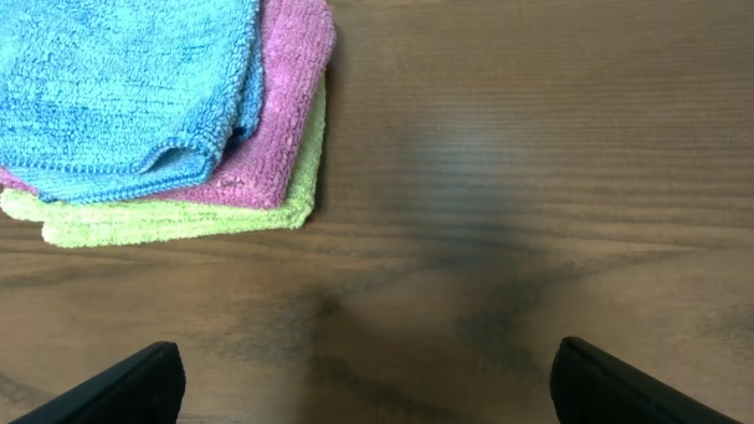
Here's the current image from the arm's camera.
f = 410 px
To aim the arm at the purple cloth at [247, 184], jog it 4.7 centimeters left and 0.9 centimeters up.
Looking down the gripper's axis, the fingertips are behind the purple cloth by 8.7 centimeters.
